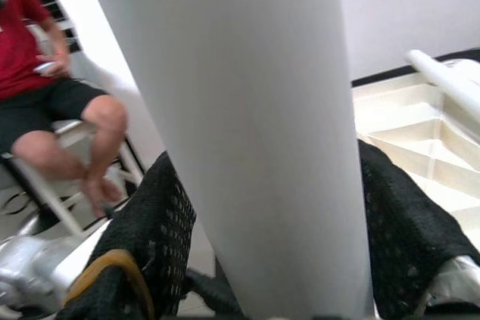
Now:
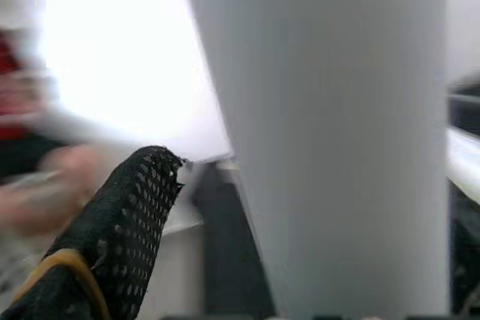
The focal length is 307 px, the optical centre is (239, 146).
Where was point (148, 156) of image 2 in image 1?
on the gripper
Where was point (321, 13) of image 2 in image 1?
out of view
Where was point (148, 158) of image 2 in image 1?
on the gripper
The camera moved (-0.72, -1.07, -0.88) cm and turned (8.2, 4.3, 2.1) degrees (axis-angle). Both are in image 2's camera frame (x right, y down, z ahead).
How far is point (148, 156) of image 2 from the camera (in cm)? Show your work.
Match in image 1: it moves with the camera, so can't triangulate
Depth ≈ 8.6 cm
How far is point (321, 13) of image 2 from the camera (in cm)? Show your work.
Match in image 1: out of view, so can't triangulate
Depth ≈ 5.3 cm
